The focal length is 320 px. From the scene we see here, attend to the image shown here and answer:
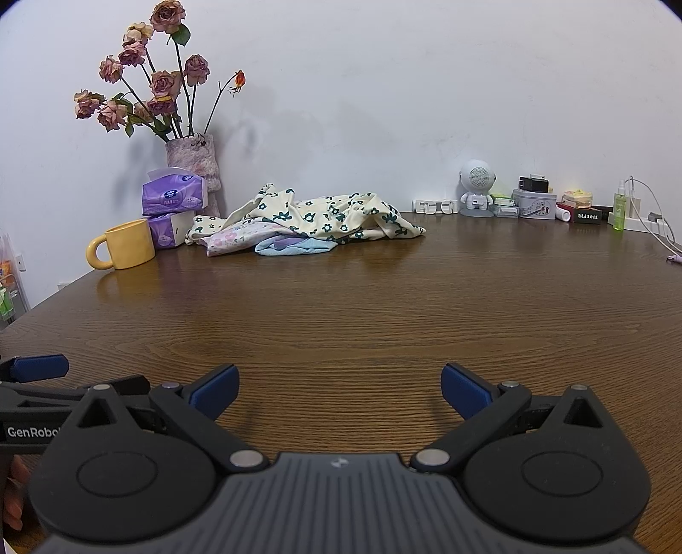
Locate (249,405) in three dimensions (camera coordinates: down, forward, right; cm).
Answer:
(7.3, 18.7, -5.8)

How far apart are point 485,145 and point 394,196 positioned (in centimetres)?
26.9

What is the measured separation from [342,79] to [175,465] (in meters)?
0.81

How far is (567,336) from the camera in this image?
0.723 feet

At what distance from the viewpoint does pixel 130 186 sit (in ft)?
2.64

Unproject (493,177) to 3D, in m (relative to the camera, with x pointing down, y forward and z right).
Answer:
(-0.255, 0.644, 0.349)

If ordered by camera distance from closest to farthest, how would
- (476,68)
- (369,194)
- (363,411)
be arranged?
1. (363,411)
2. (369,194)
3. (476,68)

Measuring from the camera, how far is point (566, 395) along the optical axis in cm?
7.2

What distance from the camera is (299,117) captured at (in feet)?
2.29

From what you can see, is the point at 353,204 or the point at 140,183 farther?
the point at 140,183

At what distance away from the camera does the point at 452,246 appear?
0.47m

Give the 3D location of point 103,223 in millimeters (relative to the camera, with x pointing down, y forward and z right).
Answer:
(-224, 861, -819)

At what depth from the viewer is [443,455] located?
2.23 inches

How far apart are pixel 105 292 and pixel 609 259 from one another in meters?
0.80

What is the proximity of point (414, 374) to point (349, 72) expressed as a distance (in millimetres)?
723

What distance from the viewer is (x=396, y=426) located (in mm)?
164

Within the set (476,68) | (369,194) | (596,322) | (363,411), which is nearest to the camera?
(363,411)

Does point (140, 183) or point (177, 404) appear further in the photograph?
point (140, 183)

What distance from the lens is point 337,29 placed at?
592 mm

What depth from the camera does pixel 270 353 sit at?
0.24 m

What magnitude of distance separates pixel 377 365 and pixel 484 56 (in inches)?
31.27

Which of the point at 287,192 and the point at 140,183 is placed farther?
the point at 140,183

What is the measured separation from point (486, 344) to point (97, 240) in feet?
2.10
